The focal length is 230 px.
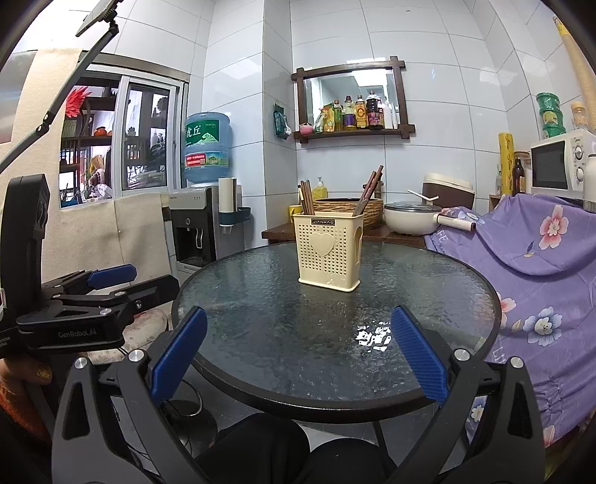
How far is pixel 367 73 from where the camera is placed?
1160 millimetres

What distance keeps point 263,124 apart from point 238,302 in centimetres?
101.7

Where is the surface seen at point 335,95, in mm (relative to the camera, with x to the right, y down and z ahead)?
(249, -961, 1294)

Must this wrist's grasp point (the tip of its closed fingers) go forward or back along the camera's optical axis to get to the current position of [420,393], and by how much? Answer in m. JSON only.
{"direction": "forward", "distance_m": 0.052}

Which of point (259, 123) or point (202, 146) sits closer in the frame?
point (202, 146)

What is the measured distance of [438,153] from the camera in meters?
1.117

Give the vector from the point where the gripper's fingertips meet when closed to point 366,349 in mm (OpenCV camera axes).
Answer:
(93, 114, 151)

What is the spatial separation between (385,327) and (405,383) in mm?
125

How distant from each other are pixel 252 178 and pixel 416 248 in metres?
0.899

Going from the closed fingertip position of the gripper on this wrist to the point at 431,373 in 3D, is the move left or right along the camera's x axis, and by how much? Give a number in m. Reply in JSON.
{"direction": "right", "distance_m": 0.051}

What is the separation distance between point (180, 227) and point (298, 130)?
95.5 centimetres

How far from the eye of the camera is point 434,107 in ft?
3.432

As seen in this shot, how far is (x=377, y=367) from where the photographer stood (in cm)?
24.2

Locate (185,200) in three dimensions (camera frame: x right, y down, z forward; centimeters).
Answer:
(-57.7, -20.5, 106.5)

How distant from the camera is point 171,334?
0.266 feet

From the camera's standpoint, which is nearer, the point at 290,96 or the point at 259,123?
the point at 259,123

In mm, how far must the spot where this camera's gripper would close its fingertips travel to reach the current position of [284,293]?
354

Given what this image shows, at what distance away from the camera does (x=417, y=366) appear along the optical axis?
8.0 cm

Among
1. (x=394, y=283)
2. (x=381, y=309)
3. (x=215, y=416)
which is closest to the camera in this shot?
(x=381, y=309)

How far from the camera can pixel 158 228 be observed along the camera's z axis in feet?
3.647

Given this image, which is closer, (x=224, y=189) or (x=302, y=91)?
(x=224, y=189)

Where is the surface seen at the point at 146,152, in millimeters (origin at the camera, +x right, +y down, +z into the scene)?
(-867, -505, 1039)

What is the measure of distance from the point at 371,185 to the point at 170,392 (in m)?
0.460

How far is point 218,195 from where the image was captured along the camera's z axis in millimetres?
1066

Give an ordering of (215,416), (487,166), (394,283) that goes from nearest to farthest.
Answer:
(394,283), (215,416), (487,166)

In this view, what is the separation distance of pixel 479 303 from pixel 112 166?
146.4 centimetres

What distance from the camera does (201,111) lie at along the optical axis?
4.180ft
